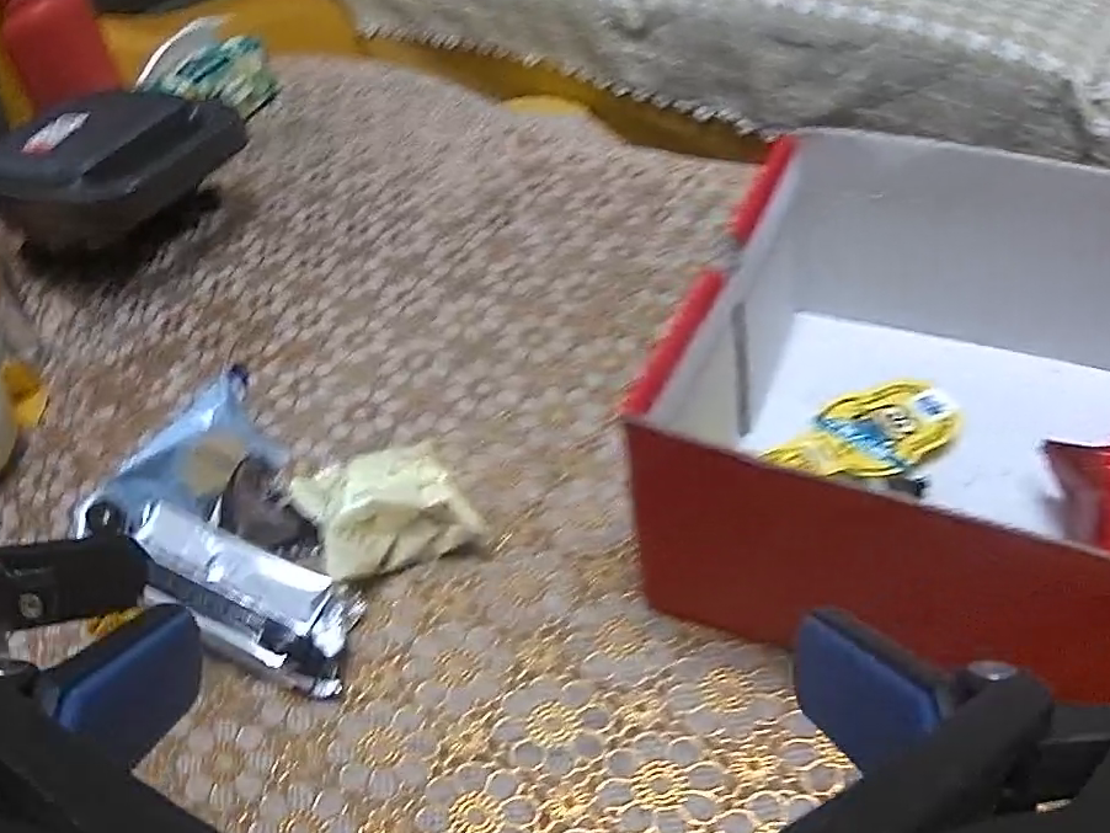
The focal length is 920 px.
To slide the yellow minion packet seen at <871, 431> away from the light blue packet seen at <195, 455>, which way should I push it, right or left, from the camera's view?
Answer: Right.
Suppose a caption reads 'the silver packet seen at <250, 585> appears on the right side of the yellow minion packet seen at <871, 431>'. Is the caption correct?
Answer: No.
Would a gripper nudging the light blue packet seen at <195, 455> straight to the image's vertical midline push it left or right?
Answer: Right.
